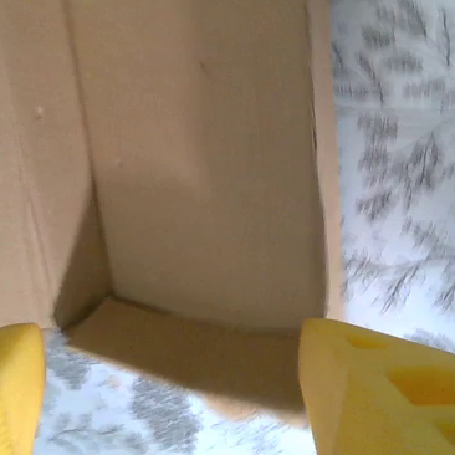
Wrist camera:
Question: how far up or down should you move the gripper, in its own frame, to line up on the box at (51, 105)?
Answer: It's 2.5 centimeters down.

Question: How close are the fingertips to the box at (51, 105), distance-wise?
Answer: About 23.1 centimeters straight-line.

